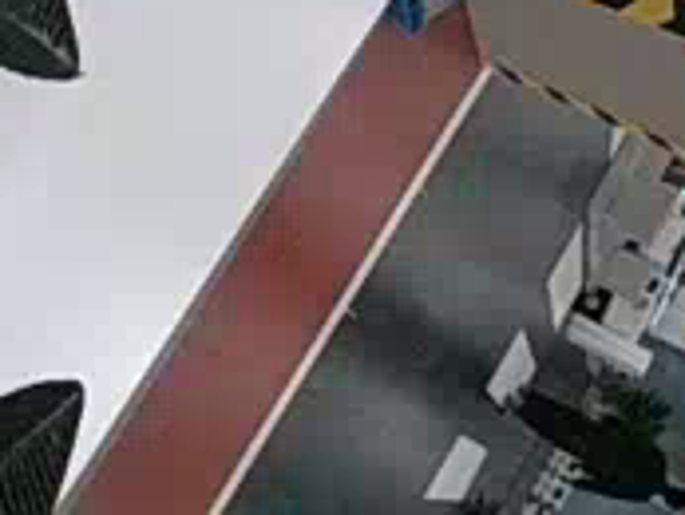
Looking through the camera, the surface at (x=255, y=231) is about 2.3 meters away.
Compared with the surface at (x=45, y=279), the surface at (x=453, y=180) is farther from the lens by 3.1 meters.
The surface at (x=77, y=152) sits 0.4 meters from the camera.
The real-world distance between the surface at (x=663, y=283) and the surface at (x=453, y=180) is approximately 6.3 meters.
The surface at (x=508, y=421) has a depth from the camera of 8.4 meters.
